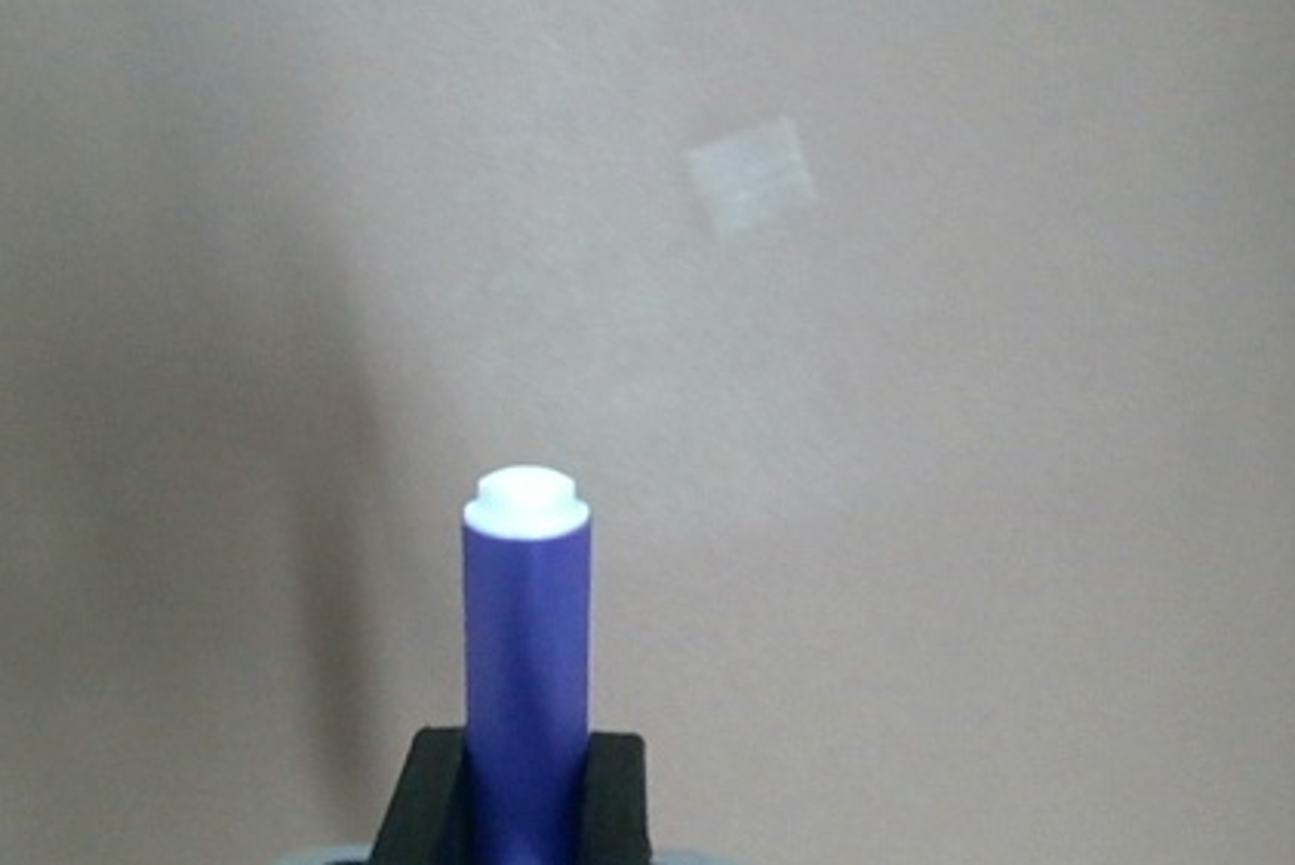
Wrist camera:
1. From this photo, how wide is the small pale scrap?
0.029 m
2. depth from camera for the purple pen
0.138 m
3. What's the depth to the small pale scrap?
0.308 m
